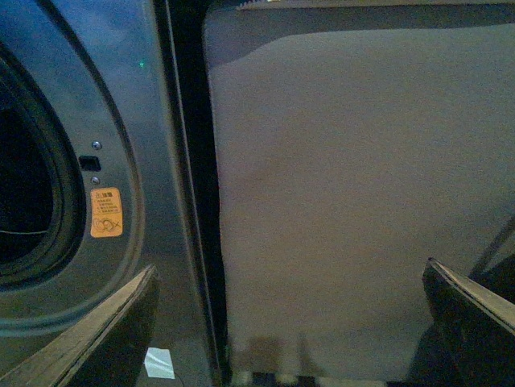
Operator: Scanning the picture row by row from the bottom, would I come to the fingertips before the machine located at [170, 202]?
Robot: Yes.
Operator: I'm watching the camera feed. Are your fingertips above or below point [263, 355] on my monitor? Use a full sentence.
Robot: The fingertips appear above point [263, 355] in the picture.
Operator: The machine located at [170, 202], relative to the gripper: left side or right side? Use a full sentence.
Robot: Relative to the gripper, the machine located at [170, 202] is on the left.
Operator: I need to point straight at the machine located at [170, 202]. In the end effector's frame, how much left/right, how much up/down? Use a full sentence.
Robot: It's 95 mm left and 94 mm down in the gripper's frame.
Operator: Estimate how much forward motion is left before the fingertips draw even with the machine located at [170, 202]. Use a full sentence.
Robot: The machine located at [170, 202] lies ahead of the gripper tips, along the gripper axis, by 196 mm.
